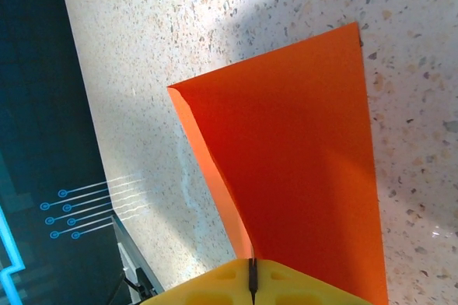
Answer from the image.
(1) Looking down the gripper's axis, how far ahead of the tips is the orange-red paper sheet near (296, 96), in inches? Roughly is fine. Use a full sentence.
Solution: Ignoring sideways offset, the orange-red paper sheet near (296, 96) is ahead of the fingertips along the gripper's axis by 2 inches.
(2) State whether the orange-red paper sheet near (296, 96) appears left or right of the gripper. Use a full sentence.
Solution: From the hand's current position, the orange-red paper sheet near (296, 96) is to the right.
